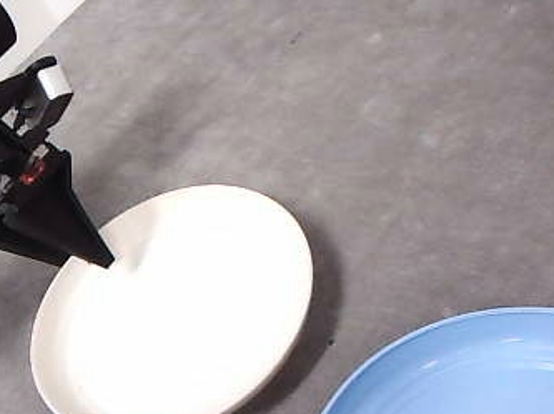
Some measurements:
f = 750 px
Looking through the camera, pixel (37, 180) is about 45.9 cm away.
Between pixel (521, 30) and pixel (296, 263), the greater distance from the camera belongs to pixel (521, 30).
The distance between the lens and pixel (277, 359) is 42.1 cm.
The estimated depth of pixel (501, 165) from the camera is 49.1 cm.
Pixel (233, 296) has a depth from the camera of 47.8 cm.
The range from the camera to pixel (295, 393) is 42.7 cm.
